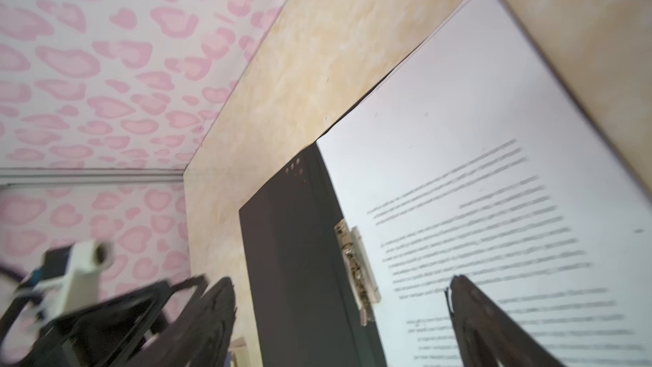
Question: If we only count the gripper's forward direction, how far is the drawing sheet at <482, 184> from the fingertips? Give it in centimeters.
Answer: 8.6

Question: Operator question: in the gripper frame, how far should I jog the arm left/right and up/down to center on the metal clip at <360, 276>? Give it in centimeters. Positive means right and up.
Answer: +2.3, -13.6

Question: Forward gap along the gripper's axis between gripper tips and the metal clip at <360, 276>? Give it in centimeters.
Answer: 11.0

